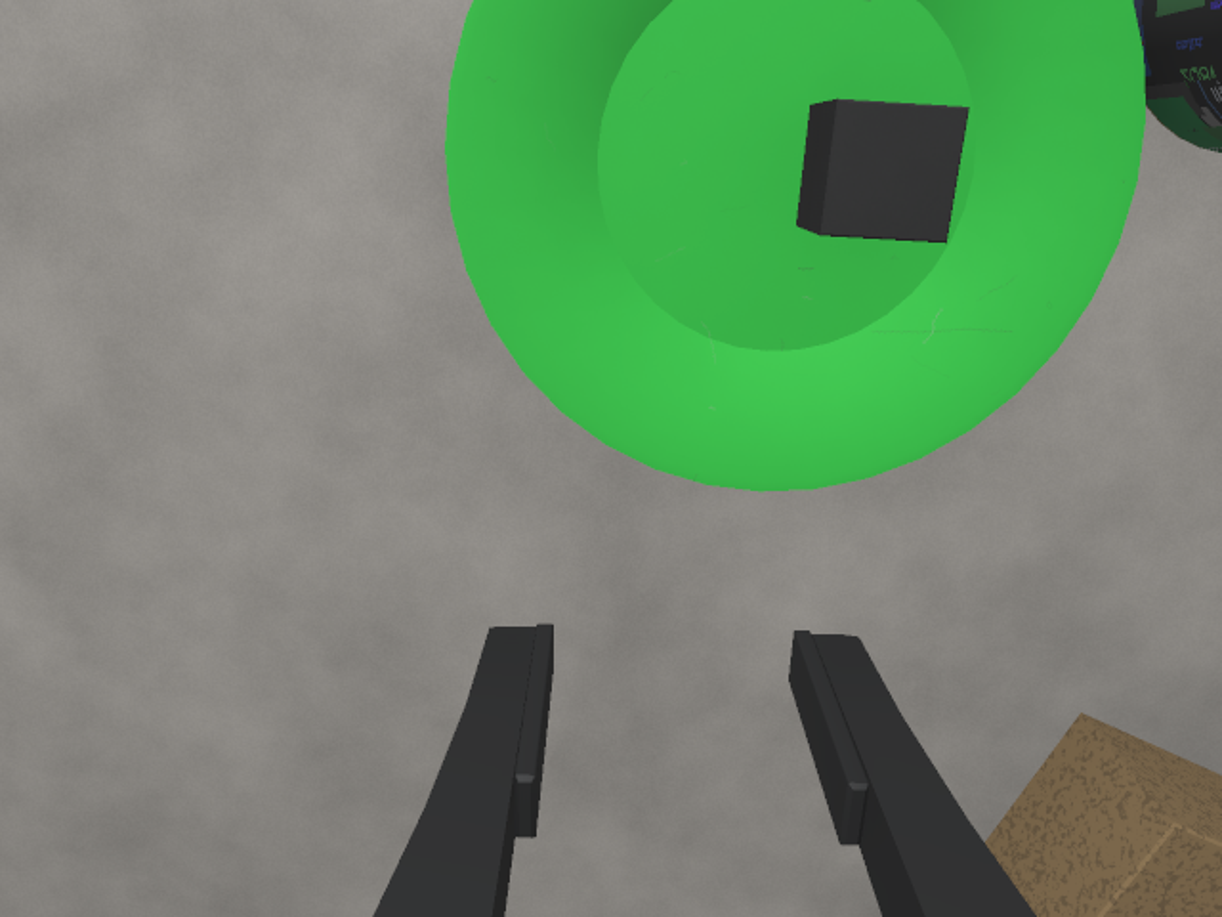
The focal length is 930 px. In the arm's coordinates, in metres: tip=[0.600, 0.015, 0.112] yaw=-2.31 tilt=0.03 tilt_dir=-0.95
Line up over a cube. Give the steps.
Cube: at (881, 169)
Where the gripper would land: (637, 394)
Gap right in the image ≈ 0.054 m
Gap up in the image ≈ 0.061 m
Image right, in the arm's axes = (cos(yaw), sin(yaw)) = (cos(-2.31), sin(-2.31)) = (-0.674, -0.739)
Image up, in the arm's axes = (-sin(yaw), cos(yaw)) = (0.739, -0.674)
Move = gap right × image right + gap up × image up = 0.054 × (-0.674, -0.739) + 0.061 × (0.739, -0.674) = (0.009, -0.081) m
Target = tip + move = (0.600, 0.015) + (0.009, -0.081) = (0.609, -0.066) m
Length of the move = √(0.009² + (-0.081)²) = 0.081 m
Lined up before moving (within 0.02 m)? 0.081 ≥ 0.02, so no
